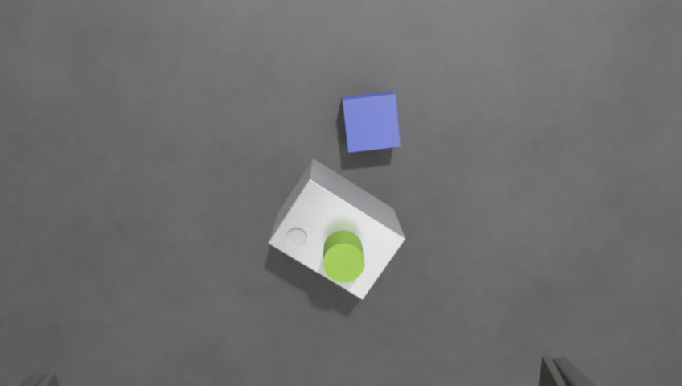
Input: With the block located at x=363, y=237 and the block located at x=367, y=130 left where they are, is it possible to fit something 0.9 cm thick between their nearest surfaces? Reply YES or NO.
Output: YES
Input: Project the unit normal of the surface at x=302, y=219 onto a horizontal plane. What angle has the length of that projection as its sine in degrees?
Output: 0°
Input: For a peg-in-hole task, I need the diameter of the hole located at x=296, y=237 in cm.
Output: 1.1 cm
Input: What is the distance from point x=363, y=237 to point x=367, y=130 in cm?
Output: 6.2 cm
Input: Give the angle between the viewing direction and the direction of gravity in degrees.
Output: 14°
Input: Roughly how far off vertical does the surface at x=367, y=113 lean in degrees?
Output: 90°
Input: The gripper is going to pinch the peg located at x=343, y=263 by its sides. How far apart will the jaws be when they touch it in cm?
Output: 2.1 cm
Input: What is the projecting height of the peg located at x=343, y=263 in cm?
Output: 2.2 cm
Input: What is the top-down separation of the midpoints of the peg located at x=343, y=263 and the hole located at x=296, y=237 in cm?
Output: 2.6 cm
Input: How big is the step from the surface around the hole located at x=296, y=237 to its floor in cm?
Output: 0.4 cm
